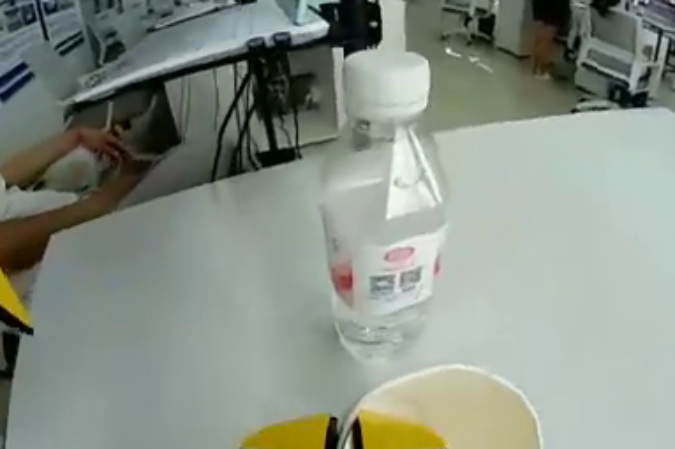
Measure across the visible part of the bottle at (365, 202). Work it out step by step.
True size ≈ 5.4 cm
Edges: (319, 209), (446, 192)
Size in pixels = √((446 - 319)² + (209 - 192)²) = 128 px
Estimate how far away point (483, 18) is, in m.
3.288
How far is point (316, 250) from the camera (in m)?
0.301
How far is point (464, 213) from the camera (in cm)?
32.3
